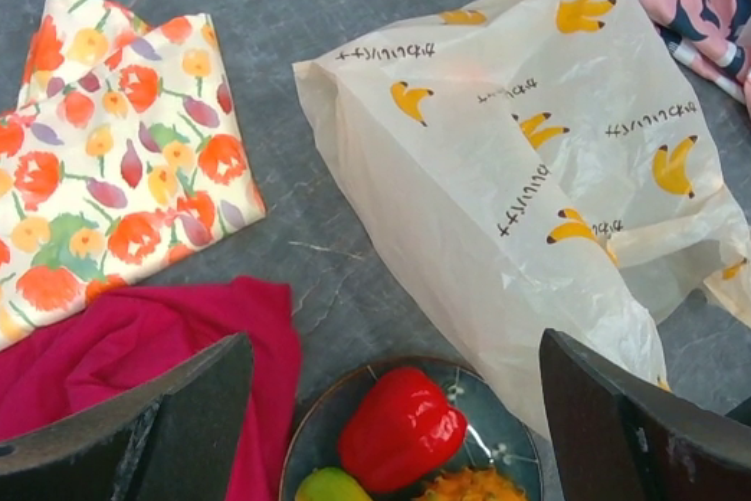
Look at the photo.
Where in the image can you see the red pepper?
column 400, row 425
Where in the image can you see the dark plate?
column 310, row 431
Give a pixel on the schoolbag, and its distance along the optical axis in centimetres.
Not found.
